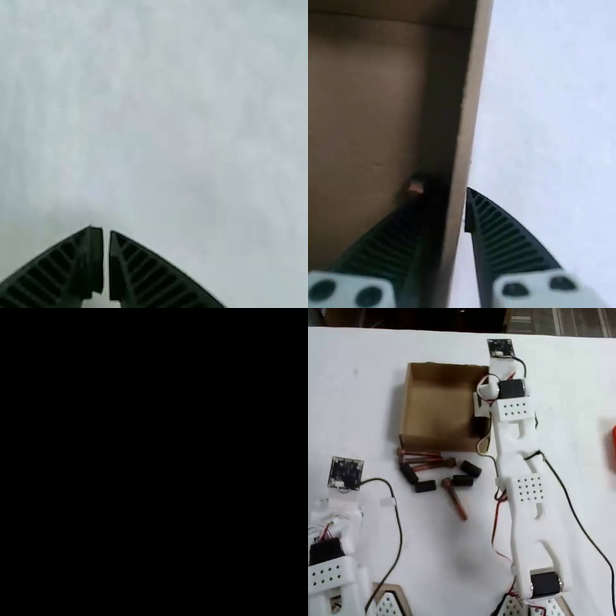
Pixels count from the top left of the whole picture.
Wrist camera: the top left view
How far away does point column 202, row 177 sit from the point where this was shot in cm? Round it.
Point column 202, row 177 sits about 15 cm away.
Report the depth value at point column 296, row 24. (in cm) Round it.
I'd estimate 15 cm.
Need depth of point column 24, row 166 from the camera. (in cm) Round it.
Roughly 16 cm.
